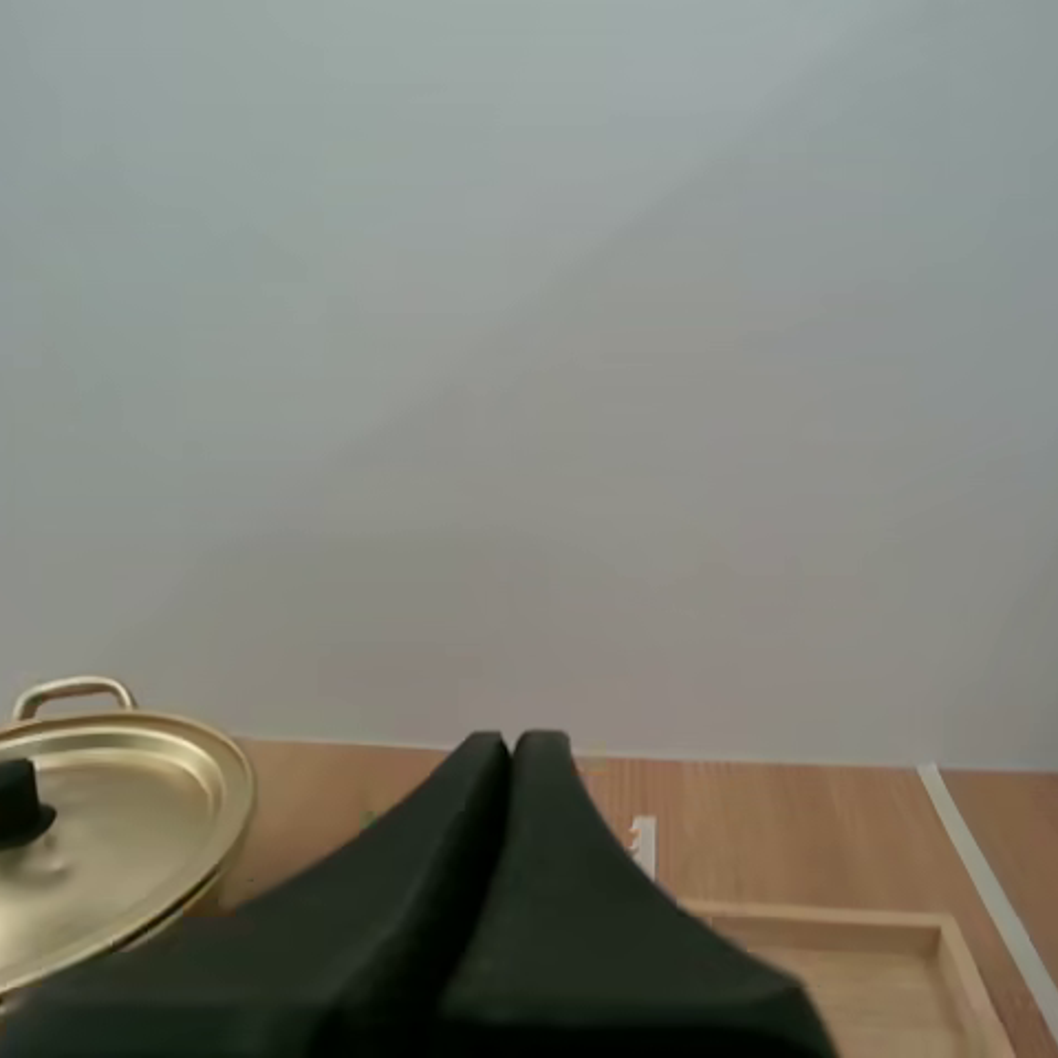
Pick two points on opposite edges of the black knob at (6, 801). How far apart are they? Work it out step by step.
Real size ~ 3.0 cm
Edge pixels: (1, 763), (13, 846)
Size in pixels = sqrt((13 - 1)**2 + (846 - 763)**2) = 84 px
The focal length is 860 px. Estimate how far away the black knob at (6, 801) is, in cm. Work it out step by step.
Depth = focal length * real size / size in pixels = 860 * 3.0 / 84 = 30.7 cm
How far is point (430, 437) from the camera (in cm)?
46.7
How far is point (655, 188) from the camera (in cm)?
42.0
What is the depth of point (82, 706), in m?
0.531
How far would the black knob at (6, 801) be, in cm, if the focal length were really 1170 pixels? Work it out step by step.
Depth = focal length * real size / size in pixels = 1170 * 3.0 / 84 = 41.8 cm
